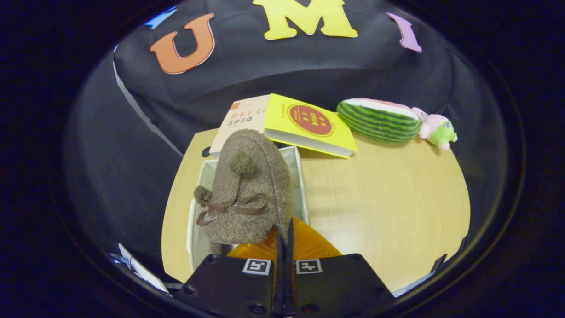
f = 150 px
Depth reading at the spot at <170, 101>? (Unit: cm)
About 52.9 cm
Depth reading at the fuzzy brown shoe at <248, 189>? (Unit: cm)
About 11.3 cm
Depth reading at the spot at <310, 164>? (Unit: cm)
About 41.6 cm
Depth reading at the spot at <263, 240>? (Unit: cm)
About 9.4 cm
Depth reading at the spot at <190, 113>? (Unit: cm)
About 60.8 cm
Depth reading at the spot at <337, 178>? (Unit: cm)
About 37.0 cm
